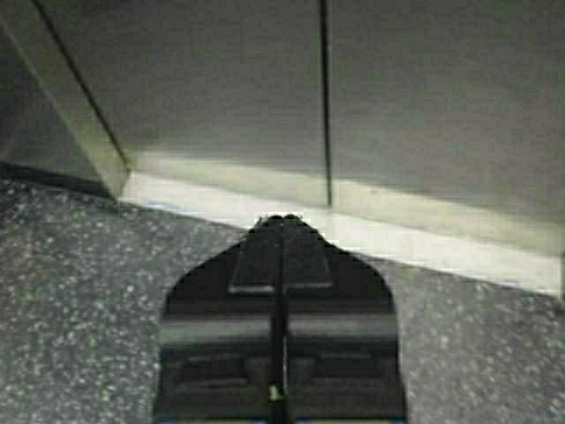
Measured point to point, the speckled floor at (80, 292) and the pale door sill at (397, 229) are 539 millimetres apart.
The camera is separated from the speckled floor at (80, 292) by 949 millimetres.
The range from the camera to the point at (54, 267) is 977 millimetres.
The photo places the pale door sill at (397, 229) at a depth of 933 millimetres.
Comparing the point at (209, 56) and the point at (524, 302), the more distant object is the point at (524, 302).
